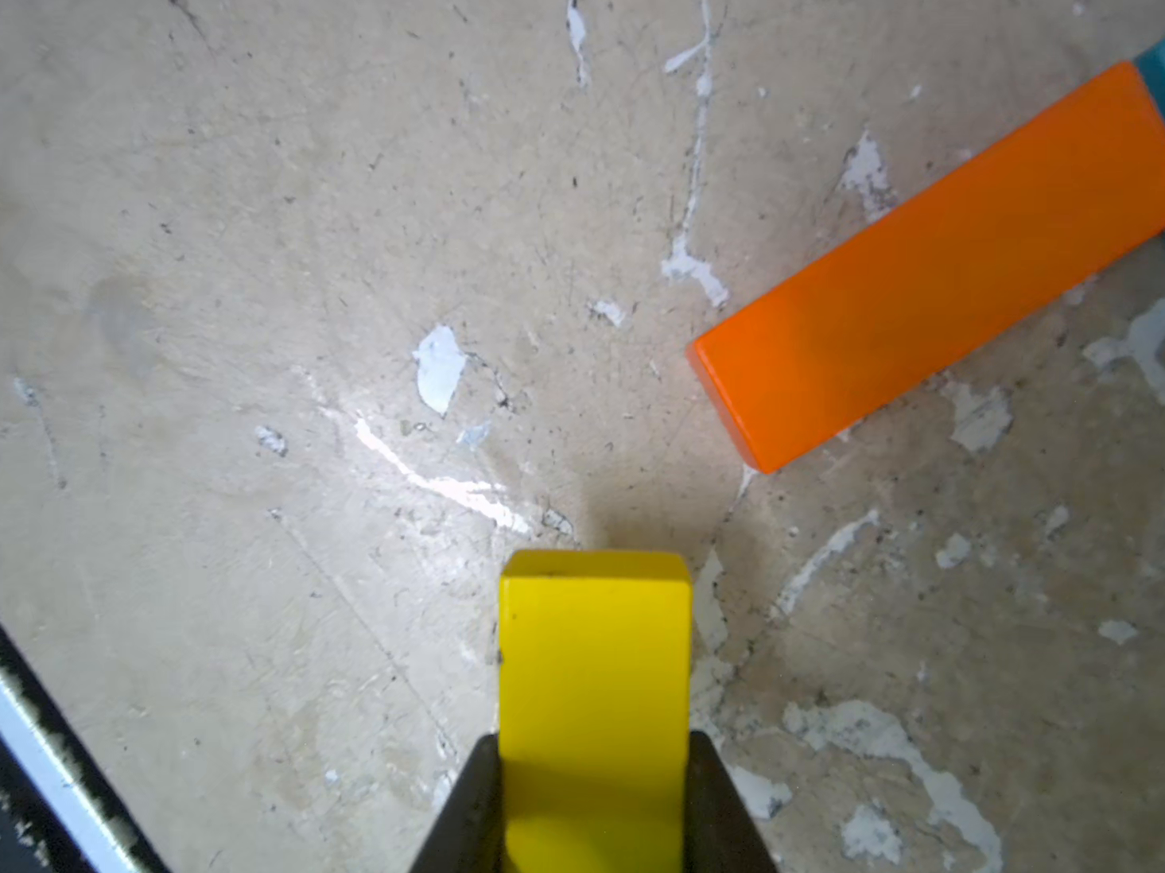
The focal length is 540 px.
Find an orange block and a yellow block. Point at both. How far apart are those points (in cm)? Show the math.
Orange block: pixel (1078, 188), depth ≈ 9.7 cm
Yellow block: pixel (591, 608), depth ≈ 8.1 cm
Difference across the image ≈ 11.1 cm
Depth difference = 9.7 - 8.1 = 1.6 cm
Distance = √(difference across the image² + depth difference²) = √(11.1² + 1.6²) = 11.2 cm
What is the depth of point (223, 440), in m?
0.126
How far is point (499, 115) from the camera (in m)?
0.115
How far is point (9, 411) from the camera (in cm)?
12.8
